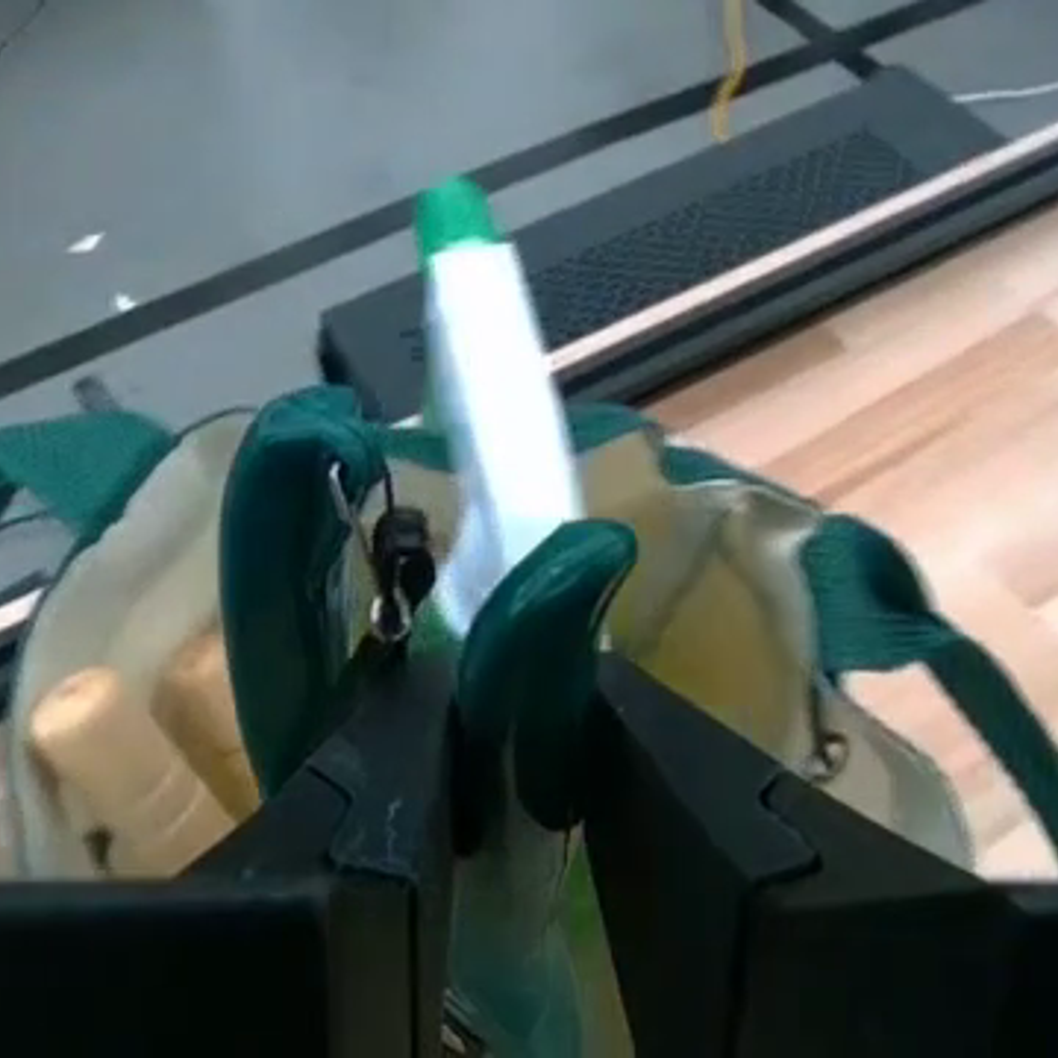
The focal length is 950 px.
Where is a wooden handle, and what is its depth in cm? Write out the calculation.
Location: (107, 750)
Edge pixels: (83, 804), (168, 740)
Size in the image = sqrt((168 - 83)^2 + (804 - 740)^2) = 106 px
True size: about 1.7 cm
Distance from the camera = focal length * true size / size in the image = 950 * 1.7 / 106 = 15.2 cm
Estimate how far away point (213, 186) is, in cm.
175.1
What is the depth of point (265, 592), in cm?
10.0
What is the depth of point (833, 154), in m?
0.68
